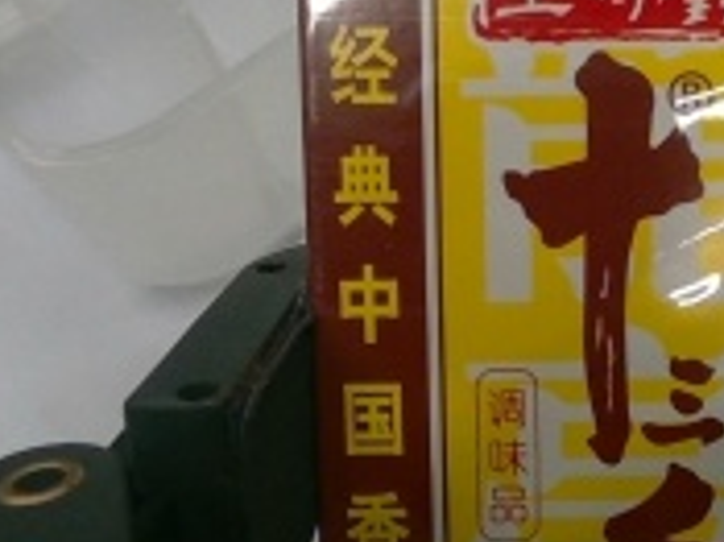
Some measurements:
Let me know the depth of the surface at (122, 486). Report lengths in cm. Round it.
Approximately 7 cm.
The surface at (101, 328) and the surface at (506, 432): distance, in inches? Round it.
Around 6 in, point to point.
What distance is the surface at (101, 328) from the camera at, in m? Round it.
0.20 m from the camera.
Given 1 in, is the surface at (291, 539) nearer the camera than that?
no
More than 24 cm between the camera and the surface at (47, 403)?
no
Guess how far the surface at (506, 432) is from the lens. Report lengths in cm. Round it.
Depth: 8 cm.
